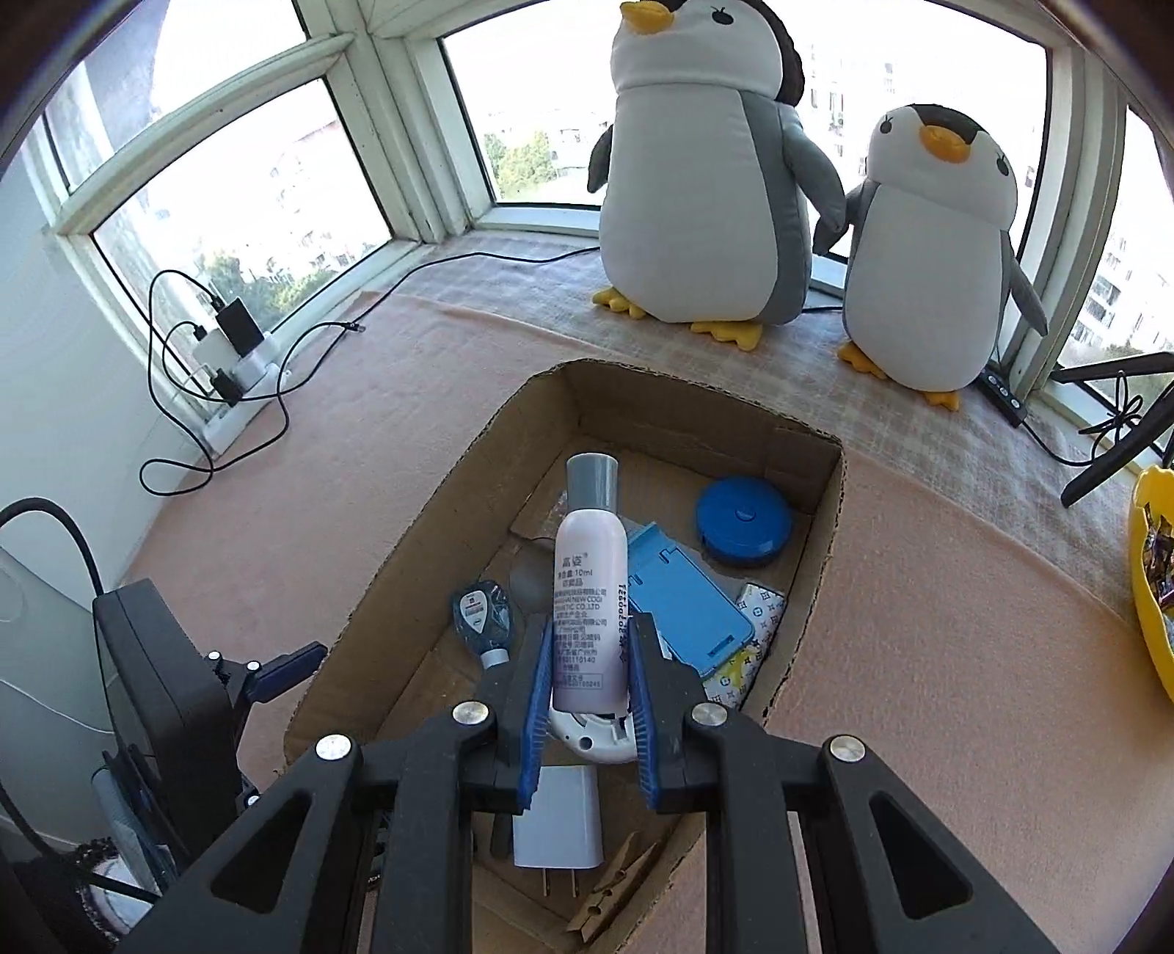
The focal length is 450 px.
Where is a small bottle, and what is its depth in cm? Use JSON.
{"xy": [593, 541], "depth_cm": 11.5}
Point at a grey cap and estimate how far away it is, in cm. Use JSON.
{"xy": [593, 475], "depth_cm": 13.0}
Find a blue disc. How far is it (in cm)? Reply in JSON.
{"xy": [743, 518], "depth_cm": 21.8}
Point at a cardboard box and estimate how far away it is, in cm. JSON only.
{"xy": [397, 667], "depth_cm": 21.0}
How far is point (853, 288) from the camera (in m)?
0.249
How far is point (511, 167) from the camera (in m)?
0.472
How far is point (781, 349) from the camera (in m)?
0.310
